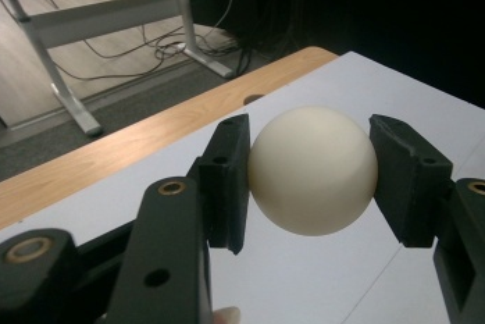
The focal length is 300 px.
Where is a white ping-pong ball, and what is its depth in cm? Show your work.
Location: (311, 166)
Edges: (313, 107), (313, 235)
Apparent span = 235 − 107 = 128 px
Real span ≈ 4.5 cm
Depth = focal length × real span ÷ apparent span = 300 × 4.5 ÷ 128 = 10.5 cm
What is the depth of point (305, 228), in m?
0.103
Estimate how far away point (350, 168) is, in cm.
9.8
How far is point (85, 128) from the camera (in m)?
1.329
